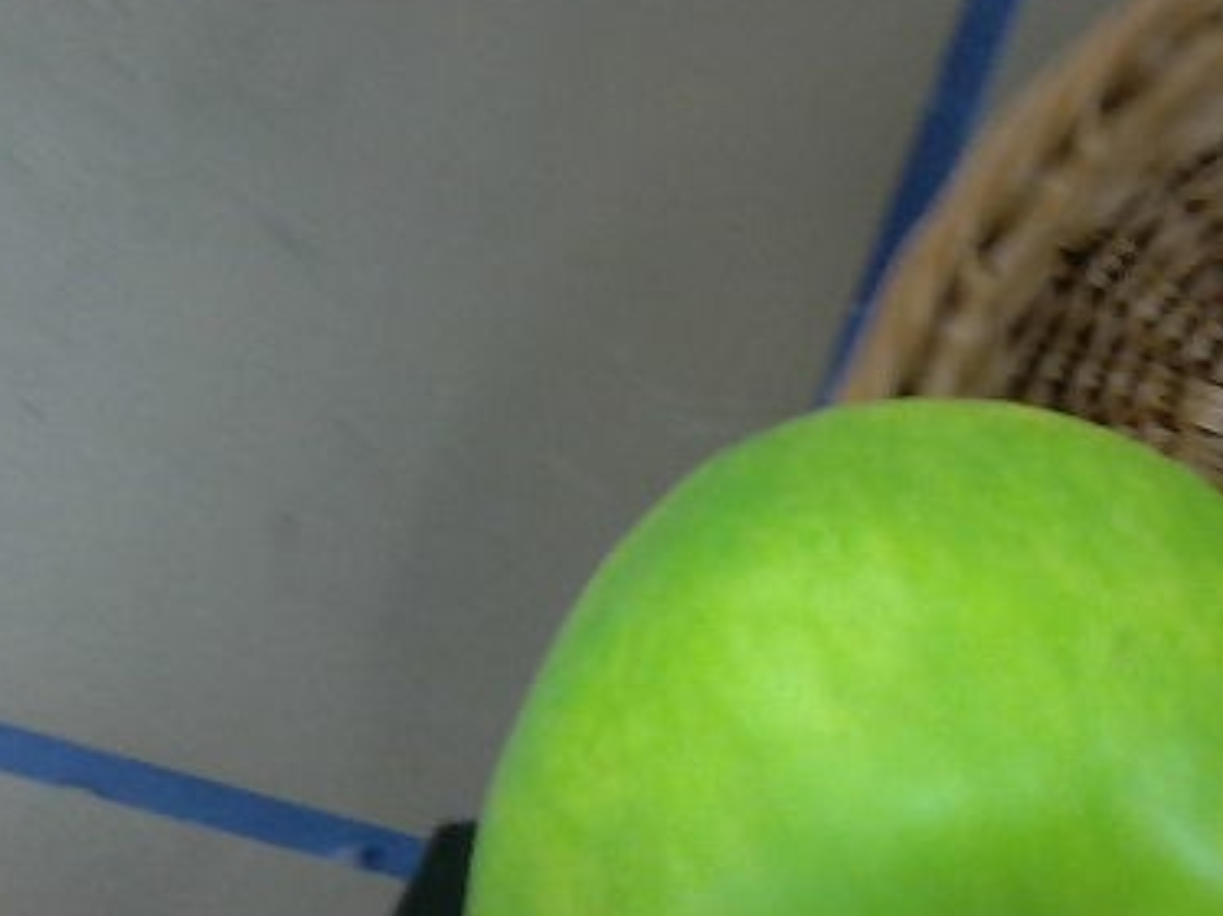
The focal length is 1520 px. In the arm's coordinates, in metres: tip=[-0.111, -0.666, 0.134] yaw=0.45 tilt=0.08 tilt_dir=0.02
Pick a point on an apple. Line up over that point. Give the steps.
Apple: pixel (946, 767)
Where the gripper would land: (916, 865)
Offset right in the picture: about 0.000 m
Offset up in the picture: about 0.020 m
Picture right, in the arm's axes = (cos(yaw), sin(yaw)) = (cos(0.45), sin(0.45)) = (0.900, 0.435)
Picture up, in the arm's axes = (-sin(yaw), cos(yaw)) = (-0.435, 0.900)
Move = offset right * picture right + offset up * picture up = 0.000 * (0.900, 0.435) + 0.020 * (-0.435, 0.900) = (-0.009, 0.018) m
Goal = tip + move = (-0.111, -0.666) + (-0.009, 0.018) = (-0.120, -0.648) m
Distance to move = sqrt((-0.009)^2 + 0.018^2) = 0.02012 m
Lined up already (within 0.02 m)? 0.02012 >= 0.02, so no
